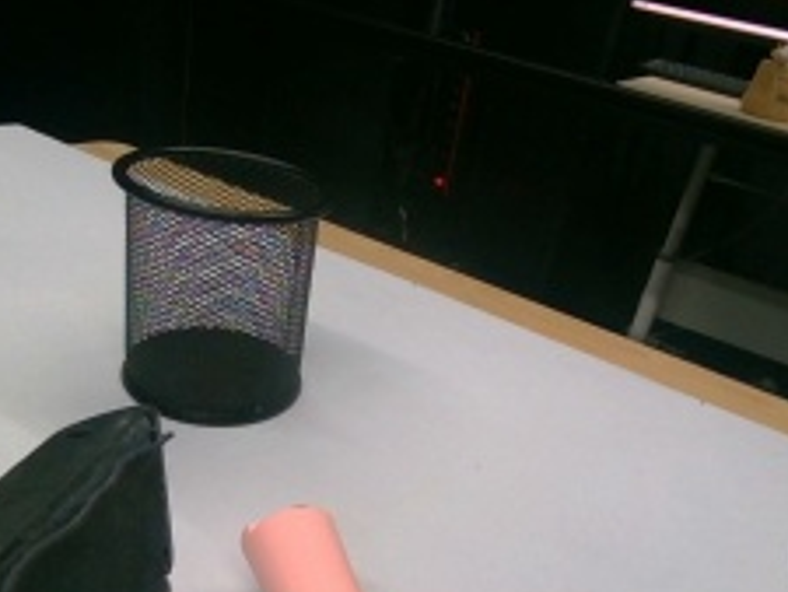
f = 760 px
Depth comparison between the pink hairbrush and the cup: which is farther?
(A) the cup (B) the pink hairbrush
A

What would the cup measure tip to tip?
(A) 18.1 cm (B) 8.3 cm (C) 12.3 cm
C

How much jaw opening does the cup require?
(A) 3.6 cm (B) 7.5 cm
B

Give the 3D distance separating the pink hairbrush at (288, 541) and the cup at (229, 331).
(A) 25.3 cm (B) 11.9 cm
B

